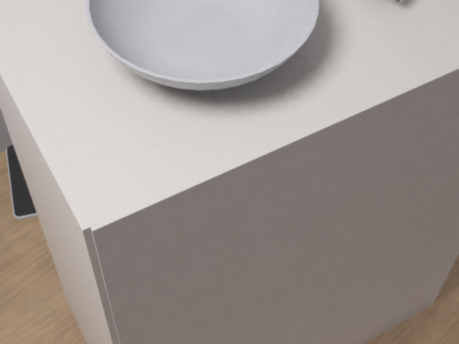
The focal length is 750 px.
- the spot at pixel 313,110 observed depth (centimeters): 60.2
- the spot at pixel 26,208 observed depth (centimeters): 123.1
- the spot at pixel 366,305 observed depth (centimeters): 98.1
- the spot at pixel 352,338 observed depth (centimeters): 106.0
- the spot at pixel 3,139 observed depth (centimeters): 170.7
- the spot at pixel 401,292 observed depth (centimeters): 101.8
